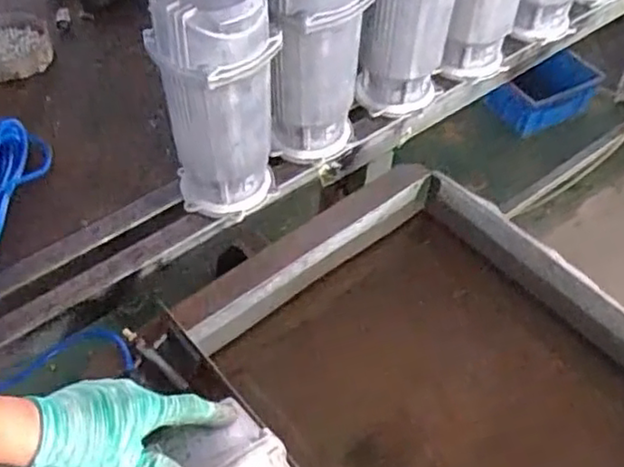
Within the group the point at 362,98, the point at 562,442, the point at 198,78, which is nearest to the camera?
the point at 198,78

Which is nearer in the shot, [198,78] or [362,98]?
[198,78]

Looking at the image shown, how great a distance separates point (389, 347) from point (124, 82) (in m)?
0.600

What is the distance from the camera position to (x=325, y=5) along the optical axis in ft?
2.461

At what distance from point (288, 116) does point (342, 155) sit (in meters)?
0.133

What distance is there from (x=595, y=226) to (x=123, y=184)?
148.4 cm

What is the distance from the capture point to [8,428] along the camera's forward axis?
18.08 inches

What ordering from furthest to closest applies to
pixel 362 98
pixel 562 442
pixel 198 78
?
pixel 362 98
pixel 562 442
pixel 198 78

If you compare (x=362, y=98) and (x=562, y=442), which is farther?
(x=362, y=98)

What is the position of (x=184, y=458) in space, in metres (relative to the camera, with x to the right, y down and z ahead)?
(-0.110, 0.192, 0.543)

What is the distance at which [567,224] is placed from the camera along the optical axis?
78.87 inches

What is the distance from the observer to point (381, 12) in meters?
0.888

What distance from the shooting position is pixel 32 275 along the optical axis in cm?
82.0

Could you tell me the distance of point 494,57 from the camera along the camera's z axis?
106.9cm

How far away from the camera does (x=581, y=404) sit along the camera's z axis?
909mm

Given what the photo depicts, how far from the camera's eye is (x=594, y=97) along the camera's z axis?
7.518 ft

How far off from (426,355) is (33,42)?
82.6cm

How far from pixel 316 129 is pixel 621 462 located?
59.5 centimetres

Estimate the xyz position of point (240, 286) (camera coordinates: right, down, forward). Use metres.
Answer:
(-0.093, 0.067, 0.807)

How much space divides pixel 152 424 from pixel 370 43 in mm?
632

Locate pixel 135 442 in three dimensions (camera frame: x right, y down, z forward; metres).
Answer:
(-0.142, 0.166, 0.504)

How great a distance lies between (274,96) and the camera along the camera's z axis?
860 millimetres
